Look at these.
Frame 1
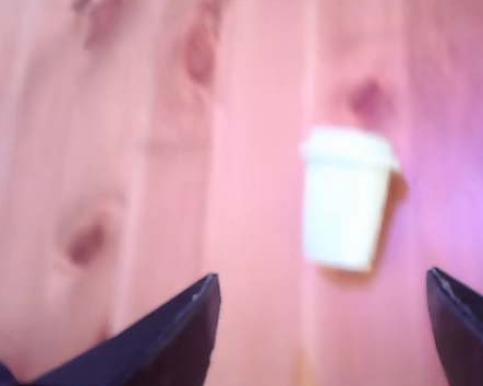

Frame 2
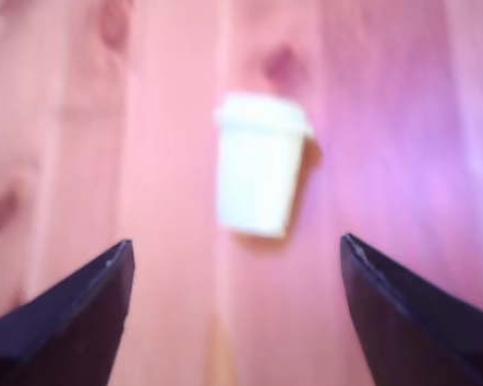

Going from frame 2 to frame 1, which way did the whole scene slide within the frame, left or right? Right.
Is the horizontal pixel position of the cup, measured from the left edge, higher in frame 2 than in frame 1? No.
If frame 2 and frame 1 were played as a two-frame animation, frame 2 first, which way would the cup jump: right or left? Right.
